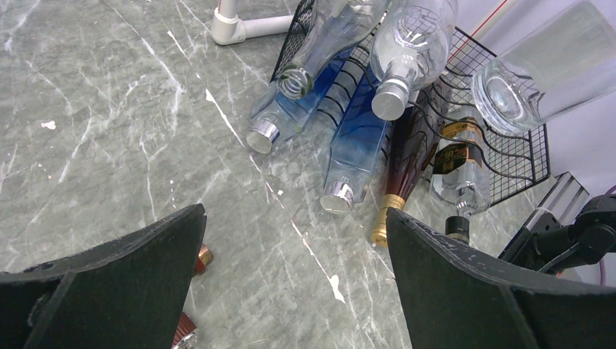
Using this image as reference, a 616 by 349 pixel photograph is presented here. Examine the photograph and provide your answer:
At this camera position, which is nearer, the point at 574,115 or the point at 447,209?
the point at 447,209

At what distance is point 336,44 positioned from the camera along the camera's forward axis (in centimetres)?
32.1

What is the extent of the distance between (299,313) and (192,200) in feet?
0.56

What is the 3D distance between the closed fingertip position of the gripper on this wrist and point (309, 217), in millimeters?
252

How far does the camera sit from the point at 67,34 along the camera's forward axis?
38.5cm

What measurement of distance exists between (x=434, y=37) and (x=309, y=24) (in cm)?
14.4

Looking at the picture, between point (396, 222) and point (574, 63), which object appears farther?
point (574, 63)

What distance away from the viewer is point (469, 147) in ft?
1.50

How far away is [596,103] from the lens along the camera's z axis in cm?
62.5

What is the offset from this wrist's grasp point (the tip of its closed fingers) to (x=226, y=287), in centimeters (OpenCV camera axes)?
(-7.8, 9.7, 17.4)

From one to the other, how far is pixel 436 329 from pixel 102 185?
1.123 feet

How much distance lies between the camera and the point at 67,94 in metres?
0.35

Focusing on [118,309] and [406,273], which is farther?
[406,273]

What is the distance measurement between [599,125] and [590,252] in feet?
1.13

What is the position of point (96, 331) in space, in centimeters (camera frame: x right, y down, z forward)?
(-5.1, 3.7, 7.4)

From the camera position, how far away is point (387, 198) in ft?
1.33

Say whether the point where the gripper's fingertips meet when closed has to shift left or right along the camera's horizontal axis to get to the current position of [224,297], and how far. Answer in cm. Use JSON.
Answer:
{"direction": "left", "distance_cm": 7.8}

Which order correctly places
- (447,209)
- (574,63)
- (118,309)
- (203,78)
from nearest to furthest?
(118,309) → (574,63) → (203,78) → (447,209)

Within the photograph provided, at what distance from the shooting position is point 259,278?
34.0 centimetres

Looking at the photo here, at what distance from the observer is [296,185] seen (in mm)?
413

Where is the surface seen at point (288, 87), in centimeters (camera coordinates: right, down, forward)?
(-1.8, -8.3, 29.2)

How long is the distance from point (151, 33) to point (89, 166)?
8.66 inches

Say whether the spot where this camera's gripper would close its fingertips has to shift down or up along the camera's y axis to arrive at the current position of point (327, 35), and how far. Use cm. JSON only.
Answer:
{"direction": "up", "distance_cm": 16.0}

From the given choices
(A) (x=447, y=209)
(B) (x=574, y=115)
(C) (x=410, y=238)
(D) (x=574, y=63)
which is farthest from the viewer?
(B) (x=574, y=115)

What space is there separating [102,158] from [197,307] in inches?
7.41

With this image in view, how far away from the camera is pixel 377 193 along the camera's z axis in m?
0.46

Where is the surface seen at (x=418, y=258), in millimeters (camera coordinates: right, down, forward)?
(37, 27, 105)
